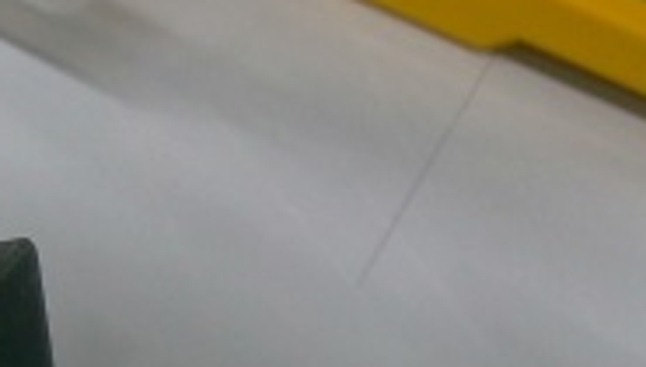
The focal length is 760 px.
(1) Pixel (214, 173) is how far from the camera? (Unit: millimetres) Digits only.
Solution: 161
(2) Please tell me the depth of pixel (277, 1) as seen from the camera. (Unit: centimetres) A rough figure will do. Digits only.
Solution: 20
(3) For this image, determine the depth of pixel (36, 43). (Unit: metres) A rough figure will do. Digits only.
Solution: 0.18
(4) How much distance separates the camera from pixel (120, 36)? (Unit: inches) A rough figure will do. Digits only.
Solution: 7
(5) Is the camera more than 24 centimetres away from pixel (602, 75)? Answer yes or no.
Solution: no
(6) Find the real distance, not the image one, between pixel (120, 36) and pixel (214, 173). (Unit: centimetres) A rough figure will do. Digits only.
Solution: 5
